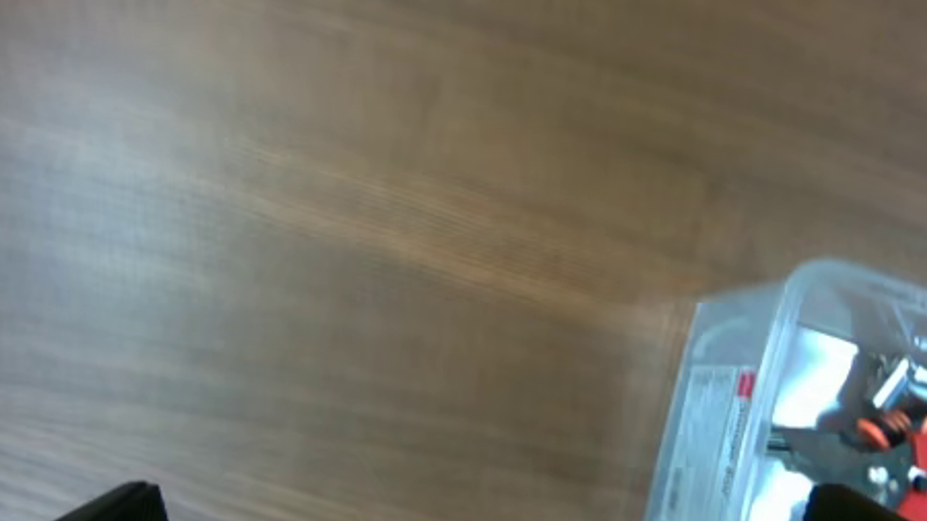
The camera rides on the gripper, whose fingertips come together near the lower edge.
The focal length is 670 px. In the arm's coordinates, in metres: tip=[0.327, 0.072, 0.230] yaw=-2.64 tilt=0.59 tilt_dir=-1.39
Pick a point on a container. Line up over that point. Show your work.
Container: at (715, 464)
Going straight down, the gripper lands at: (384, 394)
Gap right in the picture ≈ 0.140 m
Gap up in the picture ≈ -0.027 m
Picture right, in the arm's axes = (cos(yaw), sin(yaw)) = (cos(-2.64), sin(-2.64)) = (-0.877, -0.481)
Picture up, in the arm's axes = (-sin(yaw), cos(yaw)) = (0.481, -0.877)
Move = gap right × picture right + gap up × picture up = 0.140 × (-0.877, -0.481) + (-0.027) × (0.481, -0.877) = (-0.136, -0.044) m
New position = tip + move = (0.327, 0.072) + (-0.136, -0.044) = (0.191, 0.028) m
Distance to move = √((-0.136)² + (-0.044)²) = 0.143 m
Already lined up (within 0.02 m)? 0.143 ≥ 0.02, so no
